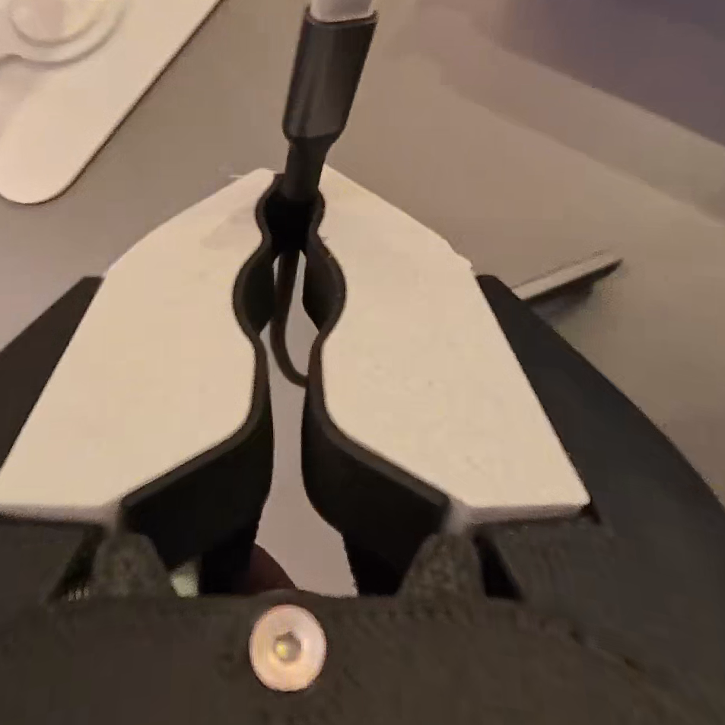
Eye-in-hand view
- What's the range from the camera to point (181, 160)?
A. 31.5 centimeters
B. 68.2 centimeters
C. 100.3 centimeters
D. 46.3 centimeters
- A
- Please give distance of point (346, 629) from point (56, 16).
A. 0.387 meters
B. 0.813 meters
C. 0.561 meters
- A
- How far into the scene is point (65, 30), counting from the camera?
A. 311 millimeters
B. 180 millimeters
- A
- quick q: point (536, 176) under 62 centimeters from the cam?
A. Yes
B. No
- A
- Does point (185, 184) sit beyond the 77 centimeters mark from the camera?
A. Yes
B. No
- B
